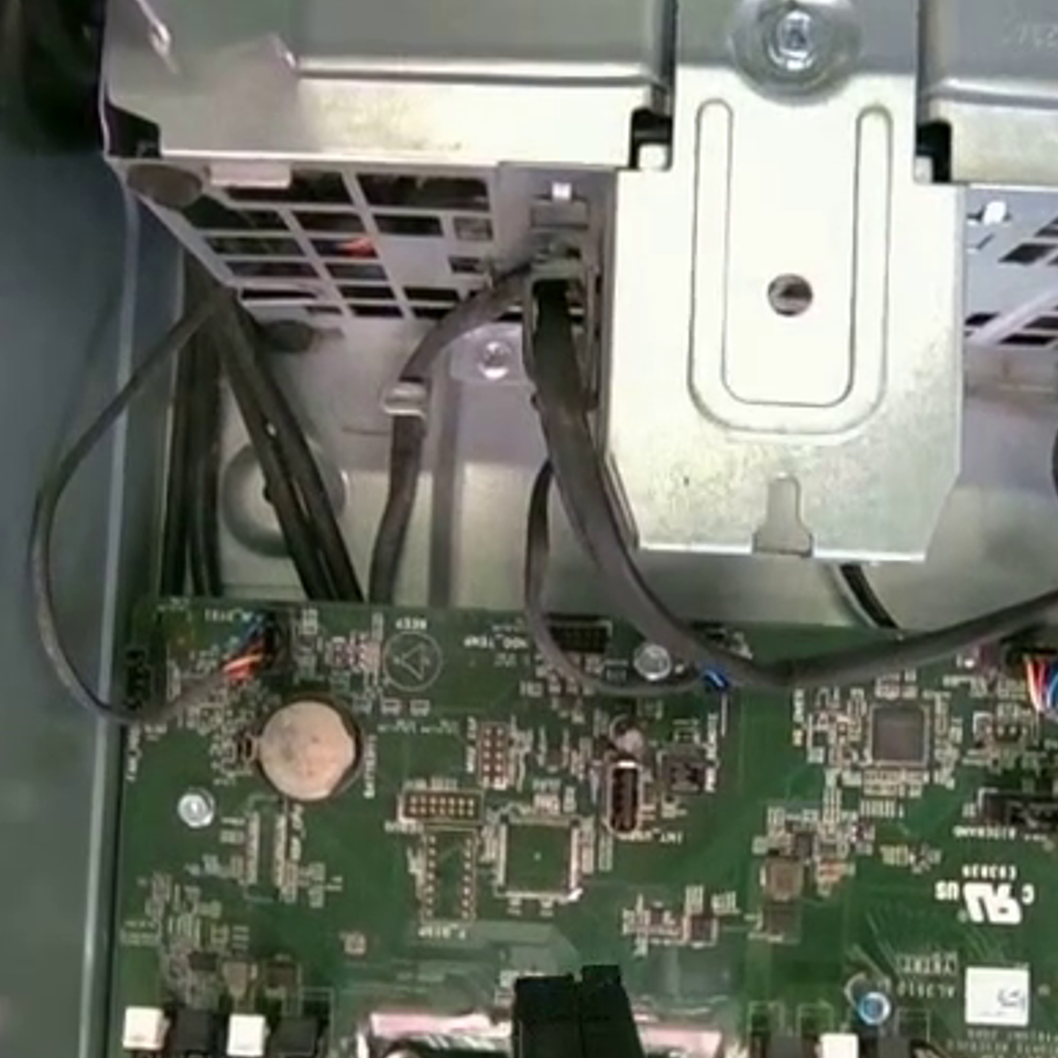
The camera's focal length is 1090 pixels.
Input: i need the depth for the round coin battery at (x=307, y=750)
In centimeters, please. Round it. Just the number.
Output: 22
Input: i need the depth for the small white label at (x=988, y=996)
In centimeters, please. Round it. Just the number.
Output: 22
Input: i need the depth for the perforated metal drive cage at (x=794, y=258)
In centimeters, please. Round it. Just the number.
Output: 15
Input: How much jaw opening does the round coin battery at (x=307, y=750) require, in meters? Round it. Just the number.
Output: 0.02
